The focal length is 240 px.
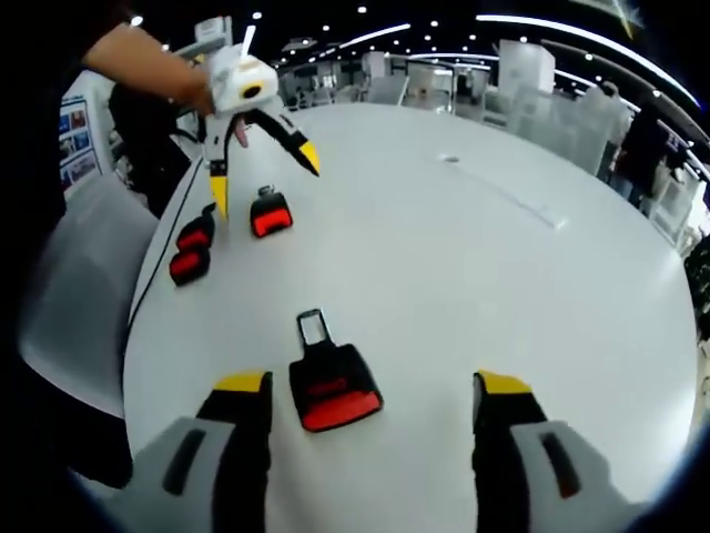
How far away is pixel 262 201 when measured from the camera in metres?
0.28

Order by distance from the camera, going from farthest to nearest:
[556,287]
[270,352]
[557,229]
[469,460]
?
[557,229] > [556,287] > [270,352] > [469,460]

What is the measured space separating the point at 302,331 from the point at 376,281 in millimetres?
78

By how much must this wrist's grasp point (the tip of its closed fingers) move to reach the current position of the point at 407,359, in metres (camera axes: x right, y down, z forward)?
(0.028, 0.000, 0.031)

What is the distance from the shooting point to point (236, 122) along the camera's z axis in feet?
0.71

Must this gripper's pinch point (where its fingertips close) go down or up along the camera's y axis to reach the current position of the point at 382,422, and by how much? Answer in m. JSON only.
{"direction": "down", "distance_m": 0.033}

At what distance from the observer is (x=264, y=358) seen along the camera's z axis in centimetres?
16.1

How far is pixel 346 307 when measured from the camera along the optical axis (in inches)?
7.51

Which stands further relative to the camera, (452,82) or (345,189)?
(452,82)

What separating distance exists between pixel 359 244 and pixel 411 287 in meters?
0.07

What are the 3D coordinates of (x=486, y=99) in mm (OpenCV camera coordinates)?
(1697, -2384, 2230)

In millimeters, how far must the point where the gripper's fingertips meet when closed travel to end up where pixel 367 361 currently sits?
32

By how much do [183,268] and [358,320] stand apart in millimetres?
207

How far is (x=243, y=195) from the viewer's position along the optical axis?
367 millimetres

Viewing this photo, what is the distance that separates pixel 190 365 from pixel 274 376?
3.47 inches

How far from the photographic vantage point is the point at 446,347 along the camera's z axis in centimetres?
16.0

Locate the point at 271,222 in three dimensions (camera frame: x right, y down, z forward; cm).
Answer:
(-10.9, -5.9, 25.8)

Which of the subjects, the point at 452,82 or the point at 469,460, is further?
the point at 452,82

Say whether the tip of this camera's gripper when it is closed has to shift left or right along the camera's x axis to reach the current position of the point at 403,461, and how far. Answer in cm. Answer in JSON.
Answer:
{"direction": "right", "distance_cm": 2.0}

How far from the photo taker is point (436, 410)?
0.13m

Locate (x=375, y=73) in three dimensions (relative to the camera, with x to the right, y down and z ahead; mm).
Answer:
(320, -5189, 4483)

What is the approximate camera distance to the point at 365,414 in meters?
0.12

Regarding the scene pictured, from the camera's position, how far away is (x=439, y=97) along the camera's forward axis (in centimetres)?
422.2

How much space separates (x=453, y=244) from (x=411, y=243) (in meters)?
0.05

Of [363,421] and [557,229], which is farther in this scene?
[557,229]

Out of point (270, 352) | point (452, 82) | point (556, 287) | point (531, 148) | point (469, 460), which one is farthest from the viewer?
point (452, 82)

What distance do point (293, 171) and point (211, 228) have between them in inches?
8.15
